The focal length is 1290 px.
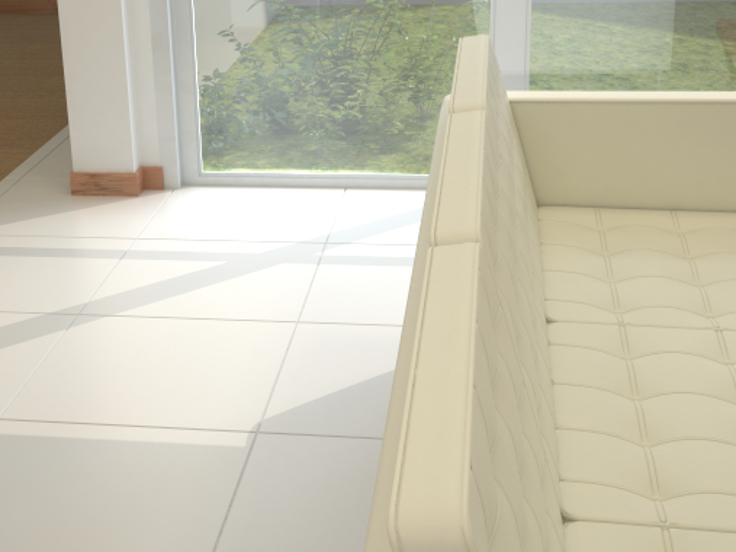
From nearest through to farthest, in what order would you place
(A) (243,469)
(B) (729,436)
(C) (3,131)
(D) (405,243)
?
(B) (729,436) < (A) (243,469) < (D) (405,243) < (C) (3,131)

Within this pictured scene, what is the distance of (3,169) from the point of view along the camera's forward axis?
551 centimetres

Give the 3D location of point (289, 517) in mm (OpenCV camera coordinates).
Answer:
(-179, 546, 2919)

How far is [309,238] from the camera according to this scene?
4622 mm

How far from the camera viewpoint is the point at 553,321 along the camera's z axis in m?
2.82

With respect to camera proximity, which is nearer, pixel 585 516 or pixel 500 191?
pixel 585 516

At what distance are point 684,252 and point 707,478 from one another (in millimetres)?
1135

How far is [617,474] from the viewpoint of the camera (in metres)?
2.23

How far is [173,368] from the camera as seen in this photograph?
3.64m

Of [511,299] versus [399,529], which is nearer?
[399,529]

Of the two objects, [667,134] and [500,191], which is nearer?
[500,191]

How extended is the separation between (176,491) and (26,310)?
1262mm

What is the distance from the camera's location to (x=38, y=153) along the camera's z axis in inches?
225

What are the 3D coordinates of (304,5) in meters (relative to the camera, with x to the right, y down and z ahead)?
(-0.25, -1.04, 4.93)

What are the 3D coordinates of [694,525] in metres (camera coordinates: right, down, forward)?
(0.51, 0.39, 2.09)

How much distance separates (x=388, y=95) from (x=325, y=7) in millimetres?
417

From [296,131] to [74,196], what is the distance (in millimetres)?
936

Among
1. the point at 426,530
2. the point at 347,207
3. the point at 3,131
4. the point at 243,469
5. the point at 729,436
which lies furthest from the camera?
the point at 3,131

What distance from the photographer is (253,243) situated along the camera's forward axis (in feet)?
15.0

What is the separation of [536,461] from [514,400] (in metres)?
0.14

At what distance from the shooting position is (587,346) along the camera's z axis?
2.70 metres

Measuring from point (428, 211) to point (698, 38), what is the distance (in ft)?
8.51

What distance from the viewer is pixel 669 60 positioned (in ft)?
16.0
